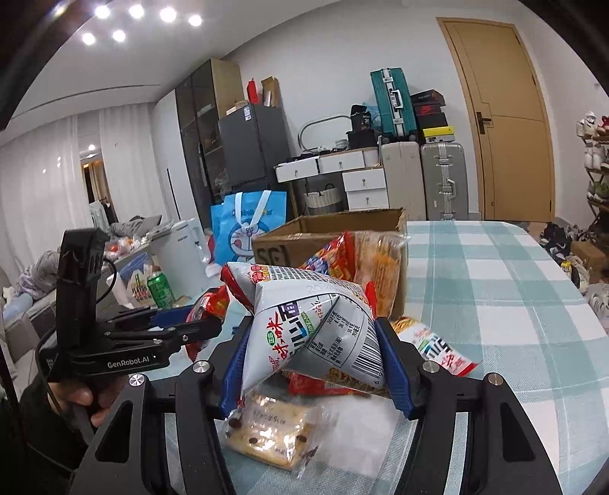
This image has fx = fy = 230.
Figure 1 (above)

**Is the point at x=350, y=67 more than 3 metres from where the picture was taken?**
no

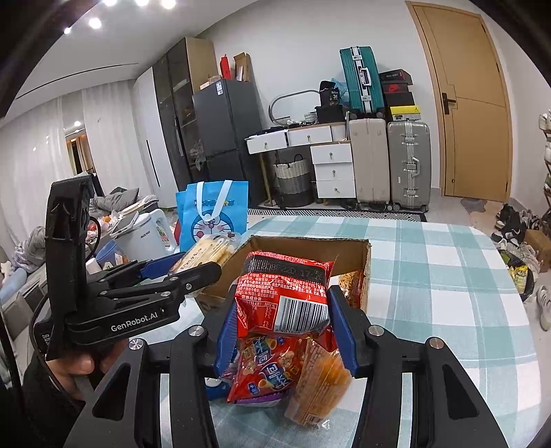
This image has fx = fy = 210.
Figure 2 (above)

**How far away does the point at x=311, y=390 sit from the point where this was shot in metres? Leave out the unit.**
0.15

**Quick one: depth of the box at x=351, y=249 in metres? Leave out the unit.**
0.32

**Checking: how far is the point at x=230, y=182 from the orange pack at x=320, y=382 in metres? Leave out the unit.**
0.68

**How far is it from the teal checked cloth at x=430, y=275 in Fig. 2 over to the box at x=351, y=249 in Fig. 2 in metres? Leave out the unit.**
0.20

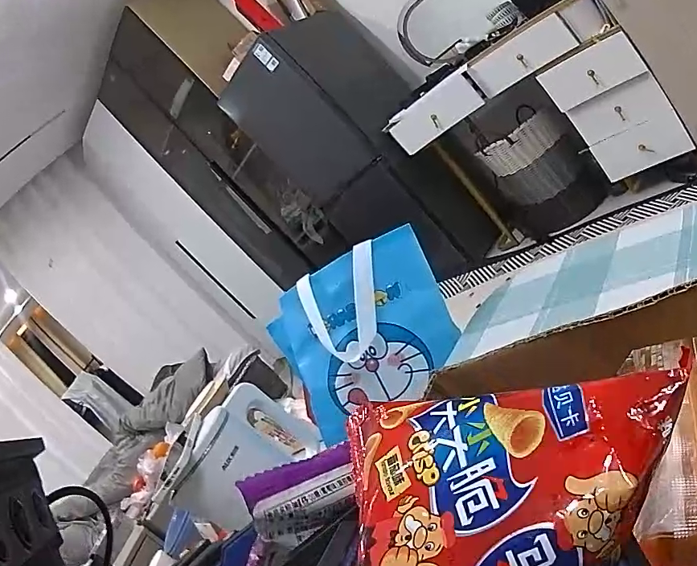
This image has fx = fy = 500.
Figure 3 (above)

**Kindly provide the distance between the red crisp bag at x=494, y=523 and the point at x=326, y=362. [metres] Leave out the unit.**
0.64

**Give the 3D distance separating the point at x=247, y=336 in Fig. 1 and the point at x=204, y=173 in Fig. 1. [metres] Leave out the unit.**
3.36

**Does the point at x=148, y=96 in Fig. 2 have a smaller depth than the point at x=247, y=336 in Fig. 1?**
no

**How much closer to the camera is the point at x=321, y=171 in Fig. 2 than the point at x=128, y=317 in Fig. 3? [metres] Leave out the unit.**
1.87

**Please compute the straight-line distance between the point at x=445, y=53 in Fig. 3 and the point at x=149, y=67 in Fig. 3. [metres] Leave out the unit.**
1.91

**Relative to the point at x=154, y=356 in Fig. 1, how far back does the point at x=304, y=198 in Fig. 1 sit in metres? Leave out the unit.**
2.32

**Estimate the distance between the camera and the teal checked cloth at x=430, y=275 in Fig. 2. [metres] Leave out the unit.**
0.35

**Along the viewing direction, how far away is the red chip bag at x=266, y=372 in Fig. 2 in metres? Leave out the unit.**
0.17

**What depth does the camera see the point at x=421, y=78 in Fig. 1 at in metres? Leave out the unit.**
1.68

